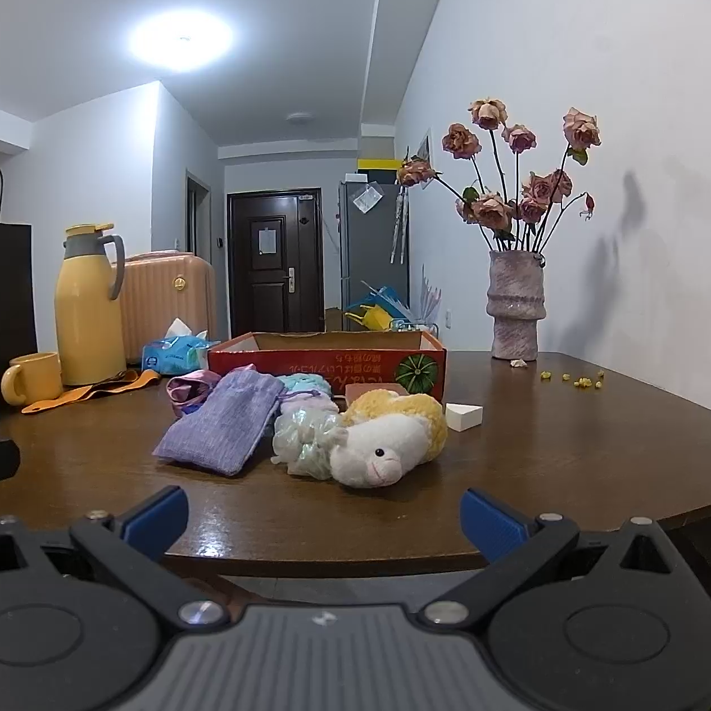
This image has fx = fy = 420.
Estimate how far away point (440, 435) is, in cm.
34.4
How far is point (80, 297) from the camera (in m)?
0.666
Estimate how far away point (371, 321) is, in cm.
304.1
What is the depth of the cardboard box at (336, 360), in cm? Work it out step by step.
Physical size ≈ 32.5 cm
Endpoints: (208, 353), (445, 366)
Apparent size = √((445 - 208)² + (366 - 353)²) = 237 px
Distance = focal length · physical size / apparent size = 420 · 32.5 / 237 = 57.6 cm
